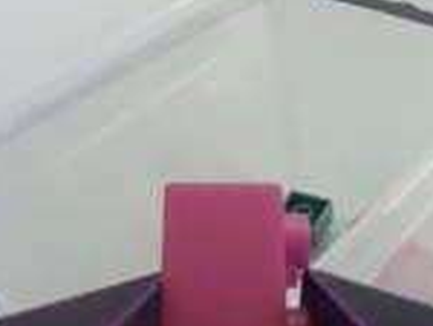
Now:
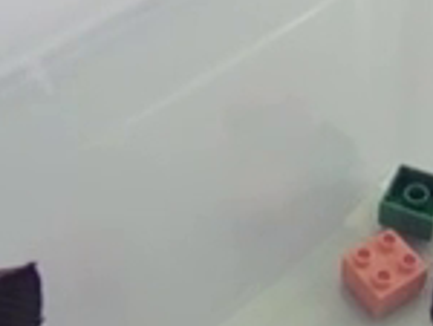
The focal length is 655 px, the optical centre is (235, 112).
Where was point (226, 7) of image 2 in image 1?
[131, 70]
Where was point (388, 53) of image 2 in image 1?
[266, 99]
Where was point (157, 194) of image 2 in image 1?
[92, 209]
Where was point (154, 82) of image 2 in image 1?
[83, 125]
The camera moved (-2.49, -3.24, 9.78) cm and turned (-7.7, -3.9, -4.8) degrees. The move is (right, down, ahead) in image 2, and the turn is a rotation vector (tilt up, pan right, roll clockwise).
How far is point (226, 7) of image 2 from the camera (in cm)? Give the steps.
In image 1: (131, 70)
Lens distortion: small
Without the rotation = (131, 70) rotated by (7.7, 3.9, 4.8) degrees = (182, -26)
Shift in x = 182 - 226 = -44 px
Pixels from centre = 182 - 235 = -53 px
Depth = (focal length * move right - pixels from centre * move ahead) / shift = (655 * (-2.49) - (-53) * 9.78) / (-44) = (-1630.95 - (-518.34)) / (-44) = -1112.61 / (-44) = 25.3 cm
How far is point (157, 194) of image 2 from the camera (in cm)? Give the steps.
In image 1: (92, 209)
Lens distortion: small
Without the rotation = (92, 209) rotated by (7.7, 3.9, 4.8) degrees = (135, 110)
Shift in y = 110 - 194 = -84 px
Pixels from centre = 110 - 112 = -2 px
Depth = (focal length * move down - pixels from centre * move ahead) / shift = (655 * (-3.24) - (-2) * 9.78) / (-84) = (-2122.2 - (-19.56)) / (-84) = -2102.64 / (-84) = 25.0 cm
